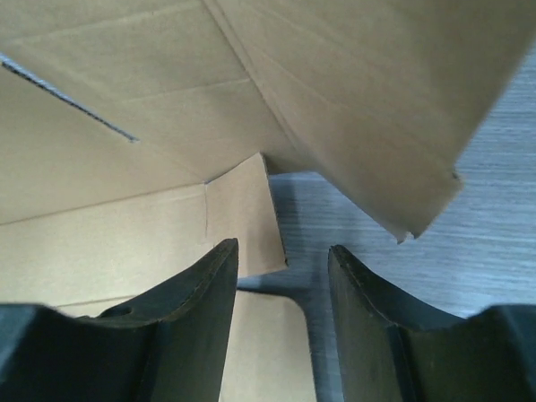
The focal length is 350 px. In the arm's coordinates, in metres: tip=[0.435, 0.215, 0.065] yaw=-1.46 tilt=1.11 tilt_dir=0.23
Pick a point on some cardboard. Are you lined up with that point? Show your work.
Cardboard: pixel (267, 386)
Spot straight below the gripper: (303, 259)
Offset right in the picture: about -0.020 m
Offset up in the picture: about -0.066 m
Picture right, in the arm's axes = (cos(yaw), sin(yaw)) = (cos(-1.46), sin(-1.46)) = (0.111, -0.994)
Picture up, in the arm's axes = (-sin(yaw), cos(yaw)) = (0.994, 0.111)
Move = offset right * picture right + offset up * picture up = -0.020 * (0.111, -0.994) + (-0.066) * (0.994, 0.111) = (-0.068, 0.013) m
Target = tip + move = (0.435, 0.215) + (-0.068, 0.013) = (0.367, 0.228) m
Distance to move = sqrt((-0.068)^2 + 0.013^2) = 0.069 m
Lined up (within 0.02 m)? 0.069 >= 0.02, so no
